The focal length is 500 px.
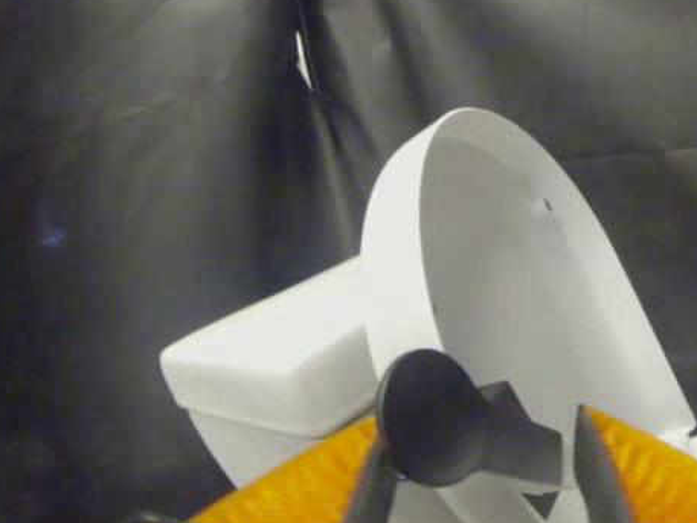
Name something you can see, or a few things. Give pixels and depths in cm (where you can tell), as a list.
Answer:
- white tank [272,371]: 17.7 cm
- black cloth wall [102,119]: 48.8 cm
- toilet lid [502,273]

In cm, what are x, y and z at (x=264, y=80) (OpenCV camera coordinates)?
(-11.4, -25.0, 57.7)

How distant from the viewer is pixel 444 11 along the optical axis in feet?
2.224

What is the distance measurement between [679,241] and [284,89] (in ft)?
1.933

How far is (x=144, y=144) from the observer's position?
50.5 centimetres

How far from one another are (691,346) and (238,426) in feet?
2.242

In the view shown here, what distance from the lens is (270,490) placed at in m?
0.106

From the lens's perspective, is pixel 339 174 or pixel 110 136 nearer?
pixel 110 136

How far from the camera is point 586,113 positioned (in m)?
0.605

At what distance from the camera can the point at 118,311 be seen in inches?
19.52

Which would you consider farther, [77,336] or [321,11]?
[321,11]

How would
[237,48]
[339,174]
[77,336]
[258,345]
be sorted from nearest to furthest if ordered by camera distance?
[258,345], [77,336], [237,48], [339,174]

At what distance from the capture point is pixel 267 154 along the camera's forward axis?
0.582 metres

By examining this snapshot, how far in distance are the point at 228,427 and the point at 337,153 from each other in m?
0.511

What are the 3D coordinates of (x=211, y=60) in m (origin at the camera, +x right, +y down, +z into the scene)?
(-0.175, -0.260, 0.531)

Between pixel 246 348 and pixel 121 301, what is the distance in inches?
14.13

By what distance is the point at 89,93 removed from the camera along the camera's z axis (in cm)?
48.2

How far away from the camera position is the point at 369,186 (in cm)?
66.2
